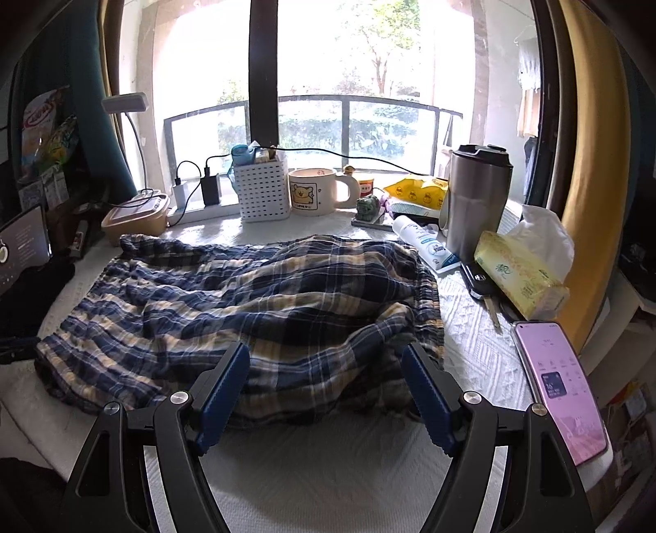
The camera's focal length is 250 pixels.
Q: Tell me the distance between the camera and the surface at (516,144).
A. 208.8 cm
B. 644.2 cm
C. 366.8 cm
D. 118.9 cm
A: D. 118.9 cm
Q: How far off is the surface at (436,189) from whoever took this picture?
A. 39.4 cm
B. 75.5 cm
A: A. 39.4 cm
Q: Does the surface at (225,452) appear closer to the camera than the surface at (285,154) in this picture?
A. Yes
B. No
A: A. Yes
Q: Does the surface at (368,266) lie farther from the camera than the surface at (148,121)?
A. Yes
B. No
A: B. No
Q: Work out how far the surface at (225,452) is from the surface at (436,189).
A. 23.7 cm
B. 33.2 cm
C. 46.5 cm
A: C. 46.5 cm
